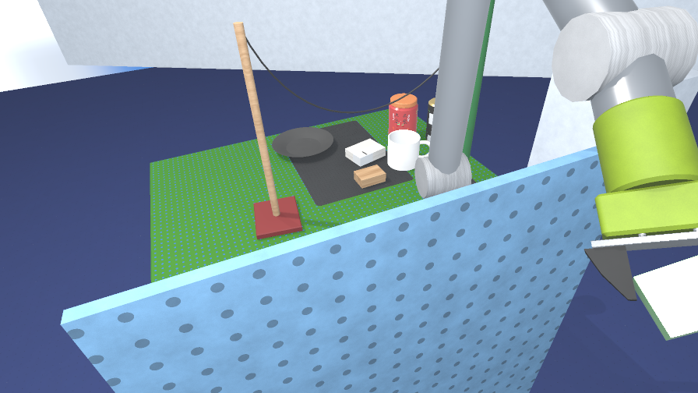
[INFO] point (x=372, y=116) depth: 133.1 cm.
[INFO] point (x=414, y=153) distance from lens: 102.9 cm.
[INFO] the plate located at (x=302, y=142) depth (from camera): 119.9 cm.
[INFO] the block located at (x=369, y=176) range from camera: 99.0 cm.
